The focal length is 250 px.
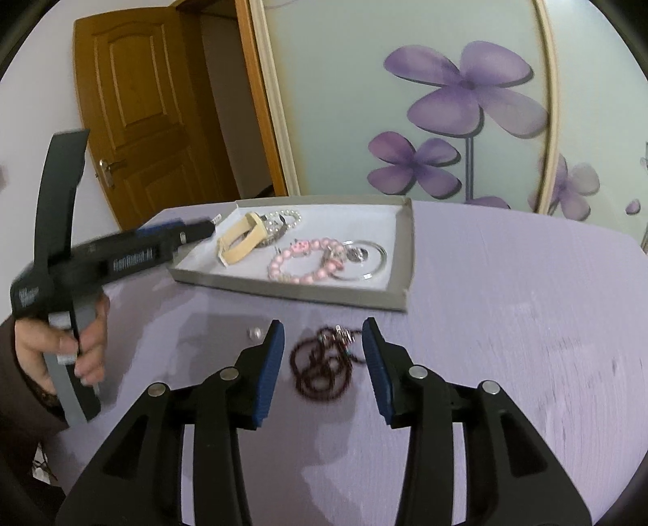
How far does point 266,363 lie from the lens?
8.6 centimetres

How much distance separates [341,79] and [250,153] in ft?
6.22

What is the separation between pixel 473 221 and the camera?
0.31 meters

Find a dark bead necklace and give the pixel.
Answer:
[324,364]

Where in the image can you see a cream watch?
[239, 243]

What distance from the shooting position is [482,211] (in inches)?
12.98

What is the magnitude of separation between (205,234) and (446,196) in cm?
68.3

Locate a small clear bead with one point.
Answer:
(254, 333)

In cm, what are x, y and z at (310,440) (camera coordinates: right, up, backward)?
(-0.8, -11.8, -13.5)

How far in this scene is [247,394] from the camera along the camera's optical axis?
0.07 metres

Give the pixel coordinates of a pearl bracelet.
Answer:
[290, 215]

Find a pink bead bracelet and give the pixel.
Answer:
(308,259)

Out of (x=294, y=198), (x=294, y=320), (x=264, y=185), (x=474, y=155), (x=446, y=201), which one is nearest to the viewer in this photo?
(x=294, y=320)

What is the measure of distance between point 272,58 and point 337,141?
33.3 cm

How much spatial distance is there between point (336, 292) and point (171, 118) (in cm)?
165.5

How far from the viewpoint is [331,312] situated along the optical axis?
224mm

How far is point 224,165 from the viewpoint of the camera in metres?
1.74

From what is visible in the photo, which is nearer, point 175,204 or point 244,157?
point 175,204

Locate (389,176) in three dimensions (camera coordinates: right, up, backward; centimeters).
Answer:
(19.3, 25.4, -68.8)

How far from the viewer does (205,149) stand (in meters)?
1.51

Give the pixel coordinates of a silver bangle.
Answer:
[361, 257]

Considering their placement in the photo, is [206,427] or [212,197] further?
[212,197]

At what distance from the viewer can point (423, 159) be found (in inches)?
24.43
